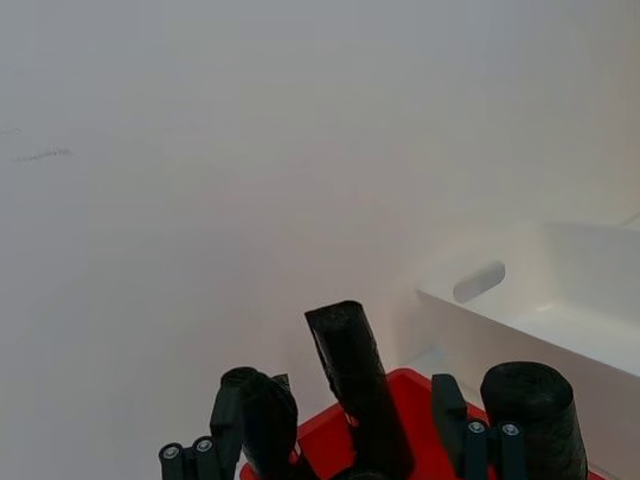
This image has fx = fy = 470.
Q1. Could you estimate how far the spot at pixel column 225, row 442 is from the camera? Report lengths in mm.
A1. 156 mm

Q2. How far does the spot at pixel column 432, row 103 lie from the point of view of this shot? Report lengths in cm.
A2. 54.1 cm

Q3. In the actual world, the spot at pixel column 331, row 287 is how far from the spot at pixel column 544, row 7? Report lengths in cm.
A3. 46.0 cm

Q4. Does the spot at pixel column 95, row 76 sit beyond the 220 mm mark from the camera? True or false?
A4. true

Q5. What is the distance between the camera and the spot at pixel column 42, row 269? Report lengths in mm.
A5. 380 mm

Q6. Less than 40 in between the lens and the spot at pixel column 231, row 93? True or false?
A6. true

